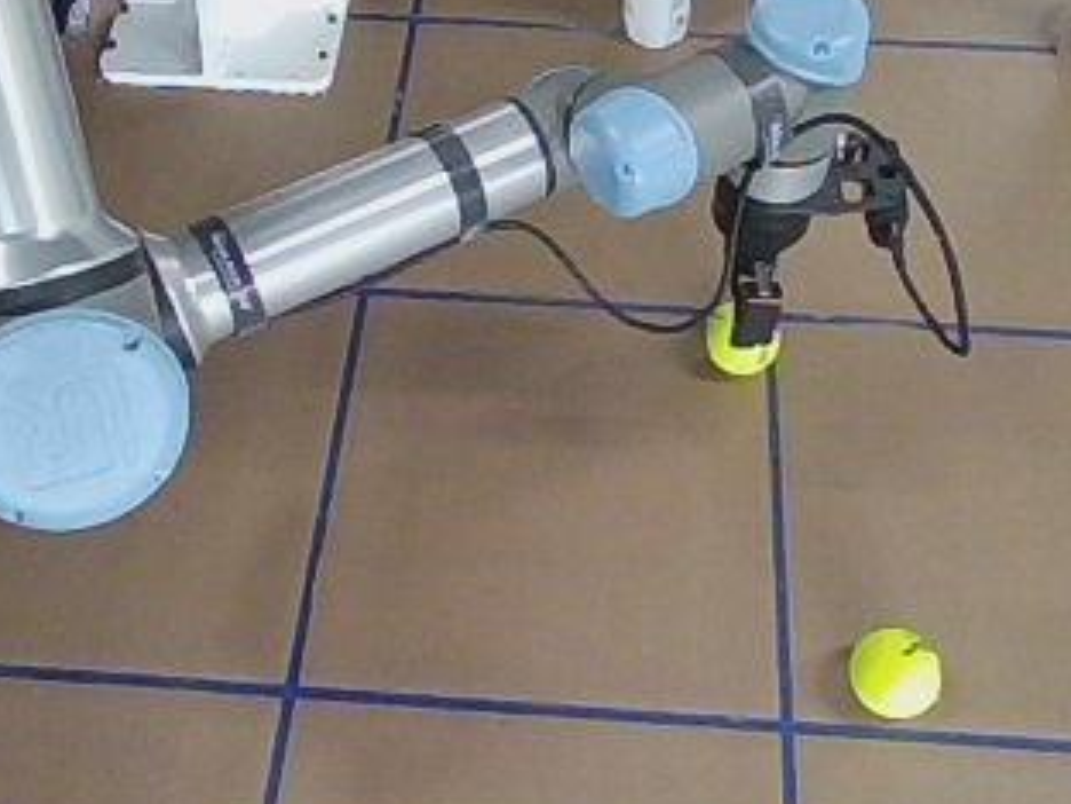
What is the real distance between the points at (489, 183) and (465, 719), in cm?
43.6
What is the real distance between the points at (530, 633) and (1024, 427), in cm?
49.5
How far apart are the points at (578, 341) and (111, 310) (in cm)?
64.8
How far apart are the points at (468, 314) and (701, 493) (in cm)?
28.9
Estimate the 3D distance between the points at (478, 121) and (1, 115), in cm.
34.2
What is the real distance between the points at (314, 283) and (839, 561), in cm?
53.4
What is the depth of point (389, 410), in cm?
117.3
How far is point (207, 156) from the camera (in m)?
1.356
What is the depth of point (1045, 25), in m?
1.471
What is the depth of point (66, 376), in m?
0.607
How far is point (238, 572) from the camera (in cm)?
108.2
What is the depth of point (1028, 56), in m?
1.446
